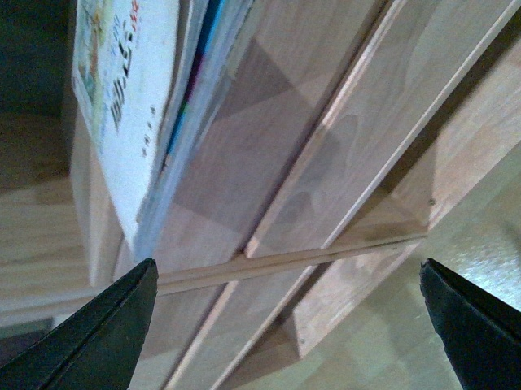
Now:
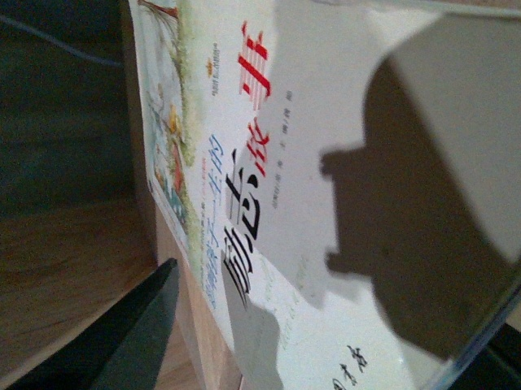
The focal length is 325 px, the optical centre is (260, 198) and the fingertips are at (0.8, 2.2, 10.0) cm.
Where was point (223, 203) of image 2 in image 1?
[116, 62]
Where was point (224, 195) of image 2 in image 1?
[117, 56]
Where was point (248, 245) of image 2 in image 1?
[123, 84]
